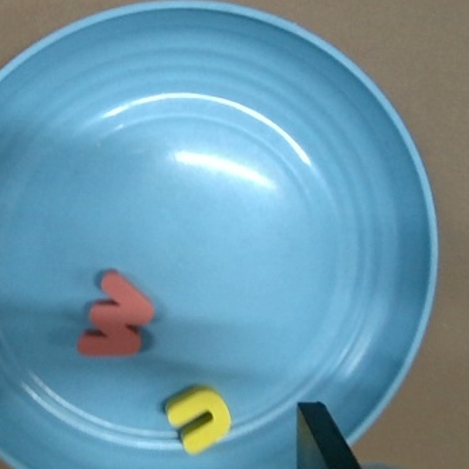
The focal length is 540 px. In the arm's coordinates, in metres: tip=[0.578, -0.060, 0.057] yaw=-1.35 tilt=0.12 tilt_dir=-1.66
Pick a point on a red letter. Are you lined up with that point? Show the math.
Red letter: pixel (117, 316)
Going straight down, the gripper lands at: (133, 347)
Gap right in the image ~ -0.006 m
Gap up in the image ~ 0.013 m
Image right, in the arm's axes = (cos(yaw), sin(yaw)) = (cos(-1.35), sin(-1.35)) = (0.219, -0.976)
Image up, in the arm's axes = (-sin(yaw), cos(yaw)) = (0.976, 0.219)
Move = gap right * image right + gap up * image up = -0.006 * (0.219, -0.976) + 0.013 * (0.976, 0.219) = (0.011, 0.009) m
Target = tip + move = (0.578, -0.060) + (0.011, 0.009) = (0.589, -0.051) m
Distance to move = sqrt(0.011**2 + 0.009**2) = 0.014 m
Lined up (within 0.02 m)? 0.014 < 0.02, so yes
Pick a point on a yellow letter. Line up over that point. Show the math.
Yellow letter: pixel (197, 418)
Going straight down, the gripper lands at: (133, 347)
Gap right in the image ~ 0.026 m
Gap up in the image ~ -0.035 m
Image right, in the arm's axes = (cos(yaw), sin(yaw)) = (cos(-1.35), sin(-1.35)) = (0.219, -0.976)
Image up, in the arm's axes = (-sin(yaw), cos(yaw)) = (0.976, 0.219)
Move = gap right * image right + gap up * image up = 0.026 * (0.219, -0.976) + (-0.035) * (0.976, 0.219) = (-0.028, -0.033) m
Target = tip + move = (0.578, -0.060) + (-0.028, -0.033) = (0.550, -0.093) m
Distance to move = sqrt((-0.028)**2 + (-0.033)**2) = 0.043 m
Lined up before moving (within 0.02 m)? 0.043 >= 0.02, so no
